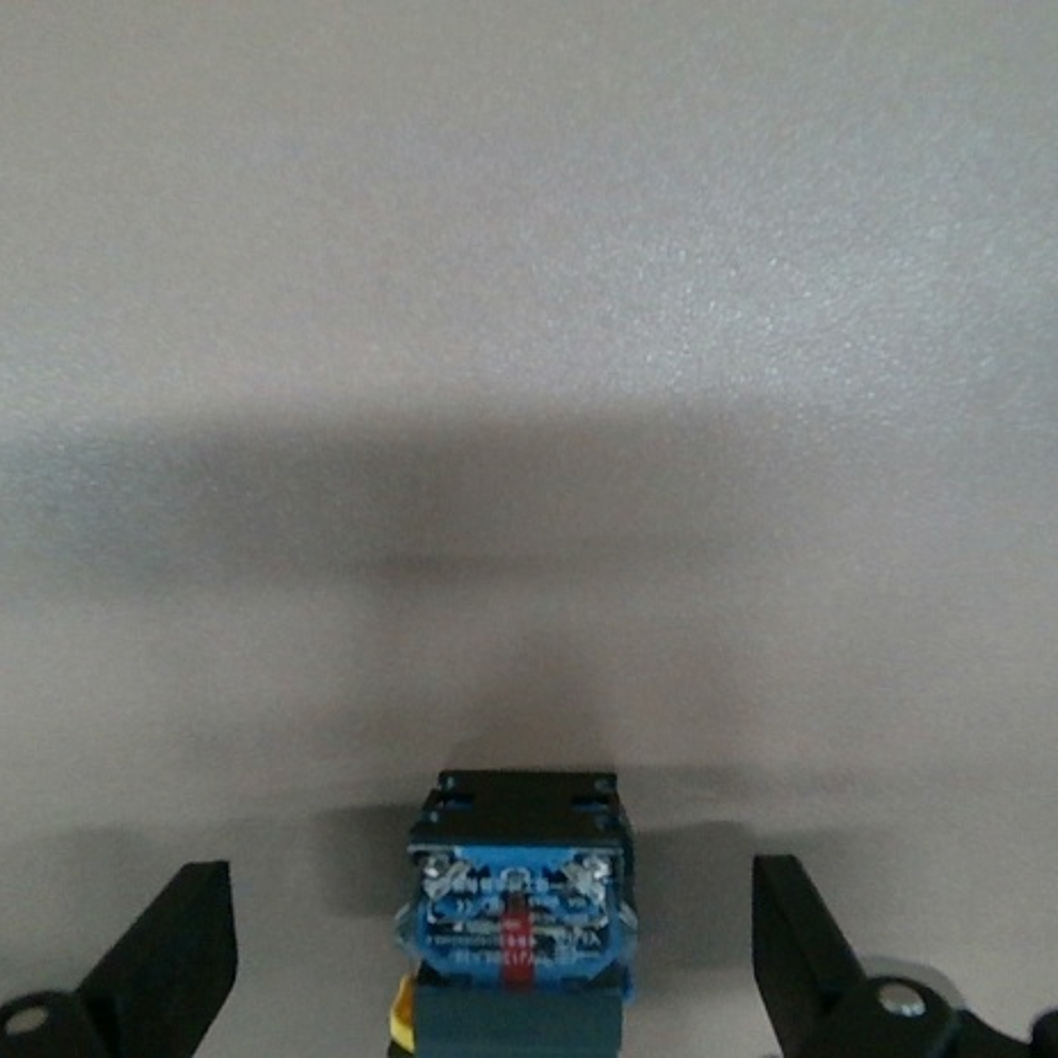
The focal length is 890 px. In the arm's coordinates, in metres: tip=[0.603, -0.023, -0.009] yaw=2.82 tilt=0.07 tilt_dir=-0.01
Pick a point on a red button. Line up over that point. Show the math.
Red button: pixel (513, 963)
Spot straight below the gripper: (493, 873)
Gap right in the image ~ 0.007 m
Gap up in the image ~ 0.003 m
Image right, in the arm's axes = (cos(yaw), sin(yaw)) = (cos(2.82), sin(2.82)) = (-0.949, 0.316)
Image up, in the arm's axes = (-sin(yaw), cos(yaw)) = (-0.316, -0.949)
Move = gap right * image right + gap up * image up = 0.007 * (-0.949, 0.316) + 0.003 * (-0.316, -0.949) = (-0.008, -0.001) m
New position = tip + move = (0.603, -0.023) + (-0.008, -0.001) = (0.595, -0.024) m
Distance to move = sqrt((-0.008)**2 + (-0.001)**2) = 0.008 m
Lined up before moving (within 0.02 m)? 0.008 < 0.02, so yes
